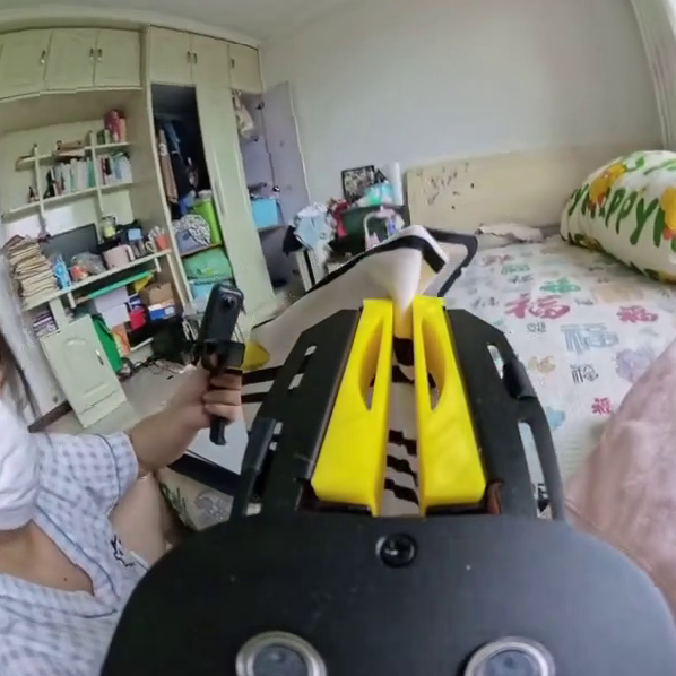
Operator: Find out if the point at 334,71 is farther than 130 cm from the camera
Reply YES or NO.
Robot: YES
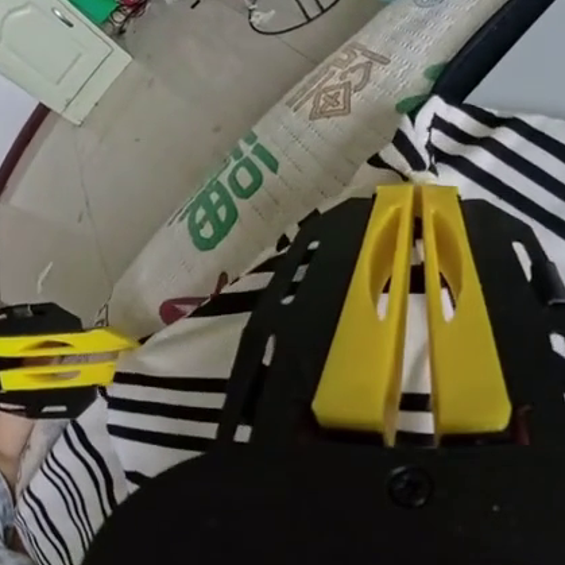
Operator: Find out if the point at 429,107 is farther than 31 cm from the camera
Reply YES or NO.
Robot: NO
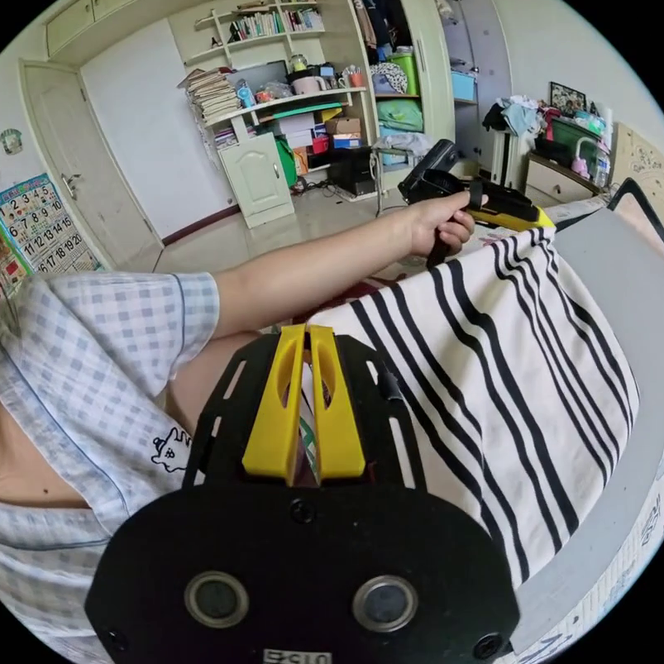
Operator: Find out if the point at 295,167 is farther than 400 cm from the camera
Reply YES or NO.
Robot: NO
